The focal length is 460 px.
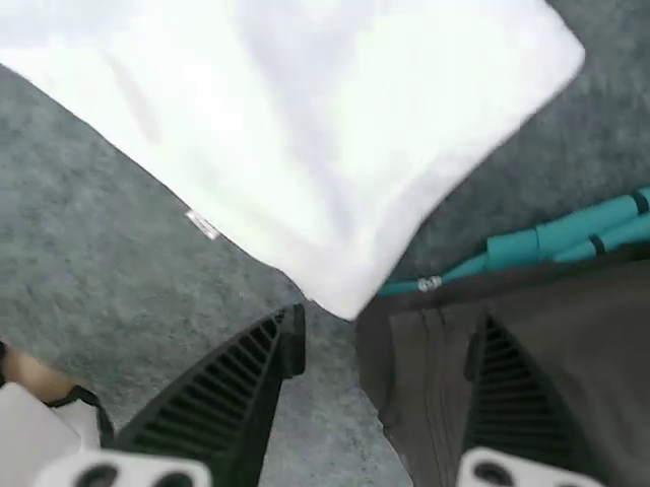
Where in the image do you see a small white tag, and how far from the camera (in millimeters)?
(204, 224), 199 millimeters

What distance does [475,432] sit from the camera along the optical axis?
0.08 meters

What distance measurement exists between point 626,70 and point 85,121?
0.21 meters

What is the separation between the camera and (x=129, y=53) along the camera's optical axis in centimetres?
17.1

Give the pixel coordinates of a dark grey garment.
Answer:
(528, 305)

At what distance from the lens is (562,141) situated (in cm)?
19.0

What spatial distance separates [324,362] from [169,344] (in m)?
0.08

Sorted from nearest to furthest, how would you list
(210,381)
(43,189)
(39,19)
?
(210,381) < (39,19) < (43,189)

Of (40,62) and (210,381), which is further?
(40,62)

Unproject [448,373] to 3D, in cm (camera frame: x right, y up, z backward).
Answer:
(4.3, -4.9, -17.2)

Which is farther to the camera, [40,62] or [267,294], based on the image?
[267,294]

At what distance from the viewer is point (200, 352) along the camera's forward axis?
225 mm

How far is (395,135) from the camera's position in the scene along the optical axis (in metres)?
0.18

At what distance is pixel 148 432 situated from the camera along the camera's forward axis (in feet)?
0.27

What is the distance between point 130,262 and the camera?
20.4 centimetres

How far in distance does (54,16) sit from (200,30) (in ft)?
0.17

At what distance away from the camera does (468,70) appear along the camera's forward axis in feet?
0.58

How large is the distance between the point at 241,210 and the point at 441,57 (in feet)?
0.33

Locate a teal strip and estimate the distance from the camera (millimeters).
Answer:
(569, 238), 196 millimeters

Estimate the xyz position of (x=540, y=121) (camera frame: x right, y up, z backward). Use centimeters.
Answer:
(8.4, 5.0, -18.7)
